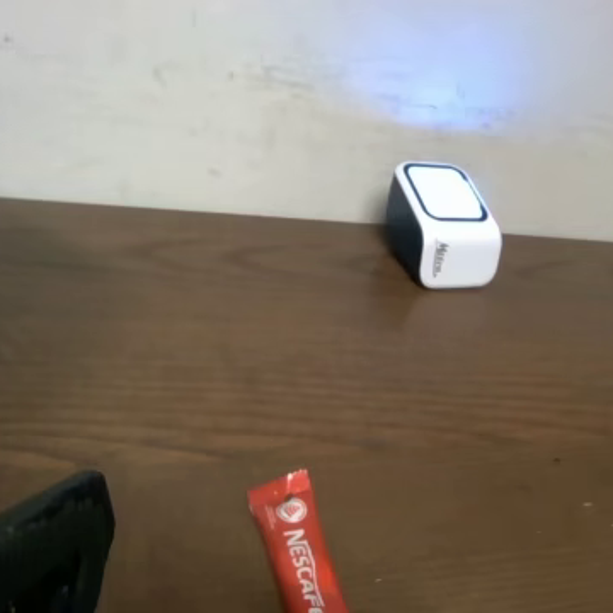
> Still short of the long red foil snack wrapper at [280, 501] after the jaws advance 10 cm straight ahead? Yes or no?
yes
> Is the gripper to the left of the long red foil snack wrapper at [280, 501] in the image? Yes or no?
no
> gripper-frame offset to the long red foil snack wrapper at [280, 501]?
left: 4.8 cm, down: 14.4 cm, forward: 14.2 cm
